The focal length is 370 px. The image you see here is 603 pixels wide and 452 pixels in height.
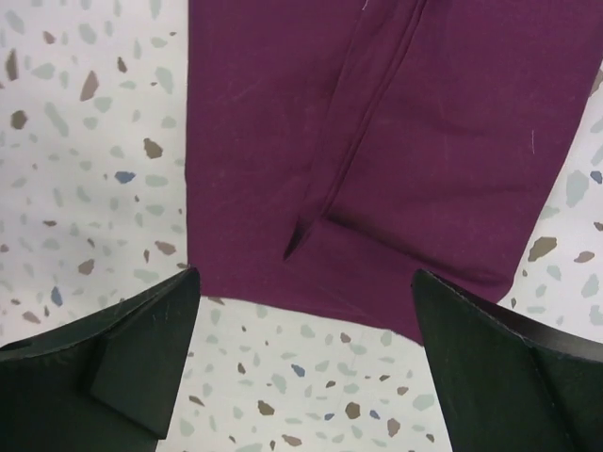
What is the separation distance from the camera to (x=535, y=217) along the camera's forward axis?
0.266 meters

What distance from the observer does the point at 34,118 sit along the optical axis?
0.327 m

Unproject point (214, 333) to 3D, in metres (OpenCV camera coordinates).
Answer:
(-0.091, 0.097, 0.354)

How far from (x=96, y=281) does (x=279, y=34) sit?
0.930ft

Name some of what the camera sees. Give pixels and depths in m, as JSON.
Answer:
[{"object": "wrap", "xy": [377, 160], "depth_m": 0.263}]

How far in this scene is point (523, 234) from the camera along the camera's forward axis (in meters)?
0.271

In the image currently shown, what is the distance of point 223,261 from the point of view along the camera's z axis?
12.57 inches

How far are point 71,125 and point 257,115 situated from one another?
7.14 inches

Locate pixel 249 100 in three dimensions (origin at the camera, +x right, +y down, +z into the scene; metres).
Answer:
(-0.043, -0.095, 0.266)

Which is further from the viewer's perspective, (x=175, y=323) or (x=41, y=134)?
(x=41, y=134)

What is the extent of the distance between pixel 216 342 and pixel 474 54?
32.0 centimetres

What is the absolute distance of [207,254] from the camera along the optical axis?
1.045ft

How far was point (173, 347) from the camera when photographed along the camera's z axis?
0.396 ft

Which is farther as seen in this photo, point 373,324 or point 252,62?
point 373,324

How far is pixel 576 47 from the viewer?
23.6 centimetres

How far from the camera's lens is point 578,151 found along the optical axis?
0.264 m

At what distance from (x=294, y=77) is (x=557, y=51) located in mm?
172
